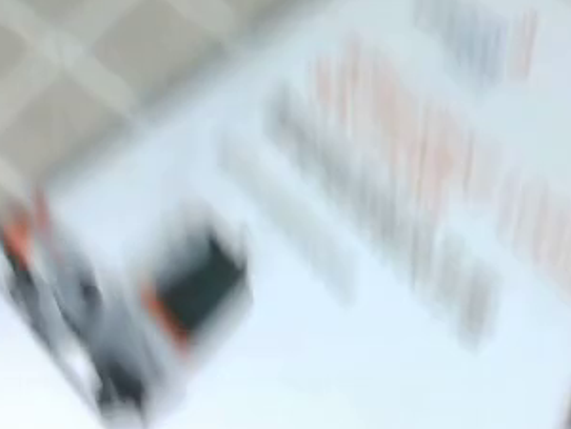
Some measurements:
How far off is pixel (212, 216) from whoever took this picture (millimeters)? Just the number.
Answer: 338
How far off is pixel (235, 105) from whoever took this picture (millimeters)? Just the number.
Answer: 353
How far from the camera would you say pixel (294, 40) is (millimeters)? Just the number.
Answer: 363
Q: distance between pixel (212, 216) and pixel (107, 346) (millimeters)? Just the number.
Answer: 48
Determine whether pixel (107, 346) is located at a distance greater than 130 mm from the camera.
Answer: yep
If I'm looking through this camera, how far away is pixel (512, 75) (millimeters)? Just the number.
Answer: 368
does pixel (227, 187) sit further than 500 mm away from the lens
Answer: nope
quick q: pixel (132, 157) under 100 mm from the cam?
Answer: nope
